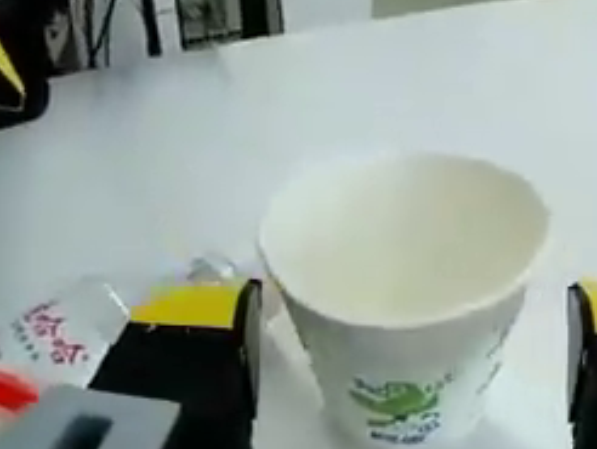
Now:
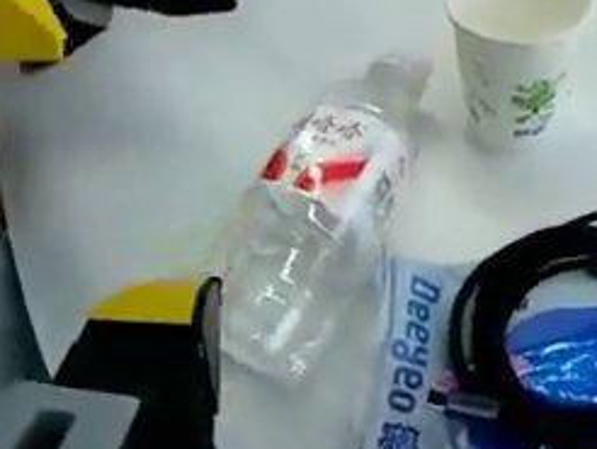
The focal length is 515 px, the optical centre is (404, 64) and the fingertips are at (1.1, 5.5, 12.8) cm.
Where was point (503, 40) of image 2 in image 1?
[330, 313]
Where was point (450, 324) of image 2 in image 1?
out of view
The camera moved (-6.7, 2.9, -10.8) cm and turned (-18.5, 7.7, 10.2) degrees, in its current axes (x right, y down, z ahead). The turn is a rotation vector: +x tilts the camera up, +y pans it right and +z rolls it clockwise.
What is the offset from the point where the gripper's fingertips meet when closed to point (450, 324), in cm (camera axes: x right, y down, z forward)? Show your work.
Same point in image 1: out of view, so can't triangulate
Estimated depth ≈ 18.2 cm
Right of the camera ≈ 1.8 cm
Down from the camera ≈ 10.1 cm
From the fingertips = (right, down, depth) - fingertips = (1.8, 10.1, 18.2) - (1.1, 5.5, 12.8) = (0.7, 4.6, 5.4) cm
If I closed now, would that point be between the fingertips? no
